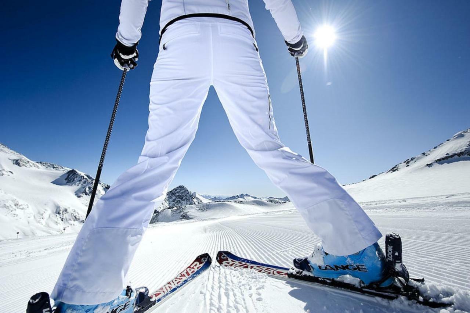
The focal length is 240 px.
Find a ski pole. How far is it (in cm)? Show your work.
Pixel: (106, 143)
Opposite edges: (85, 218), (126, 68)
Size in pixels = sqrt((126 - 85)**2 + (218 - 68)**2) = 156 px
True size ~ 69.5 cm
Distance = focal length * true size / size in pixels = 240 * 69.5 / 156 = 106.9 cm
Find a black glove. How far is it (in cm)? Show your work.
Pixel: (125, 56)
Opposite edges: (114, 46), (136, 66)
Size in pixels = sqrt((136 - 114)**2 + (66 - 46)**2) = 30 px
True size ~ 11.1 cm
Distance = focal length * true size / size in pixels = 240 * 11.1 / 30 = 88.8 cm
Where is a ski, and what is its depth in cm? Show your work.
Pixel: (327, 283)
Opposite edges: (216, 258), (449, 305)
Size in pixels = sqrt((449 - 216)**2 + (305 - 258)**2) = 238 px
True size ~ 83.2 cm
Distance = focal length * true size / size in pixels = 240 * 83.2 / 238 = 83.9 cm
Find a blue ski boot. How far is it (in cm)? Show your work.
Pixel: (348, 265)
Opposite edges: (293, 262), (389, 270)
Size in pixels = sqrt((389 - 293)**2 + (270 - 262)**2) = 96 px
True size ~ 27.2 cm
Distance = focal length * true size / size in pixels = 240 * 27.2 / 96 = 68.0 cm
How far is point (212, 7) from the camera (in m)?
0.742
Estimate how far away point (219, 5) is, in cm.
75.0
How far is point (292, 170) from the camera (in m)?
0.696
